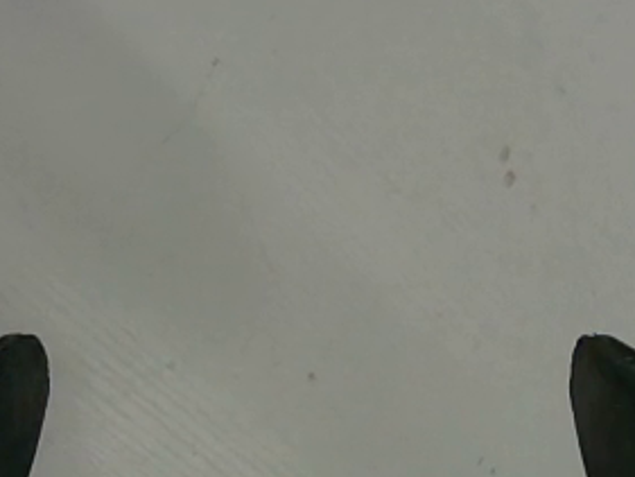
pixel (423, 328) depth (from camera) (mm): 363
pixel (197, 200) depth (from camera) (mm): 326
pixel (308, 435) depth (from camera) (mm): 332
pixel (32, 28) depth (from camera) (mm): 307
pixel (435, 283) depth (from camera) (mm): 369
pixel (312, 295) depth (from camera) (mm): 342
